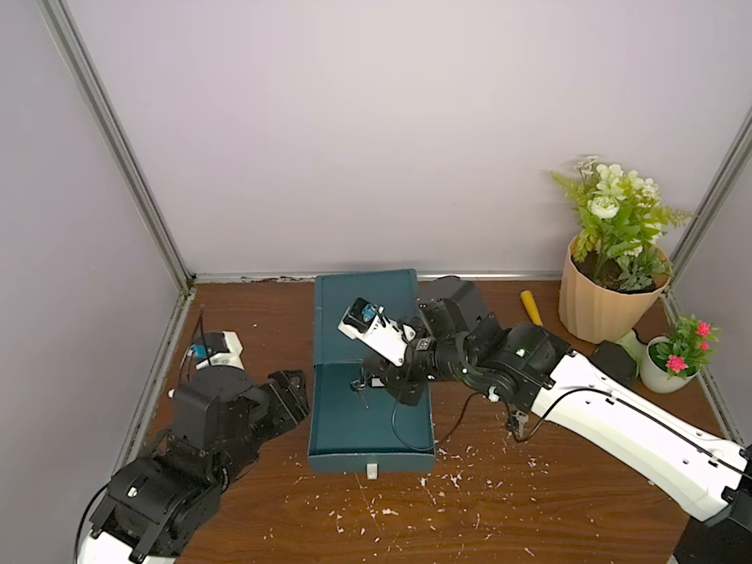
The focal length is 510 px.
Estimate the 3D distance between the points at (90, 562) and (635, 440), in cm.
48.3
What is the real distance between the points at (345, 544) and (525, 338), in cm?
53.0
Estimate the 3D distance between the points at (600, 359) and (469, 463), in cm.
37.2
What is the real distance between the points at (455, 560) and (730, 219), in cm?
88.1
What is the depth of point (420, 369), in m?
0.612
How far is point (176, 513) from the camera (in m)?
0.439
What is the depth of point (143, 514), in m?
0.437
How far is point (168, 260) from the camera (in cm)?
119.0
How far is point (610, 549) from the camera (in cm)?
82.8
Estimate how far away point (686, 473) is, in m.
0.443
